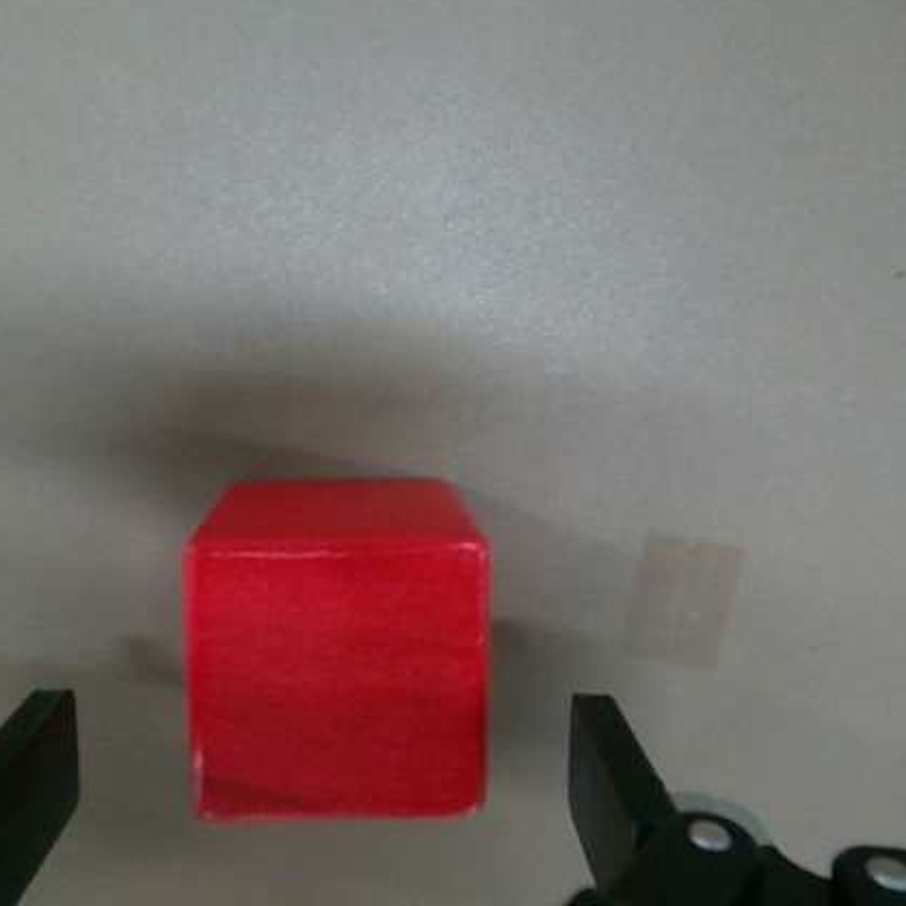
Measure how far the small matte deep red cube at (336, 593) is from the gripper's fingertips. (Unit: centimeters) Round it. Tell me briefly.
The small matte deep red cube at (336, 593) lies roughly 4 centimeters from the fingertips.
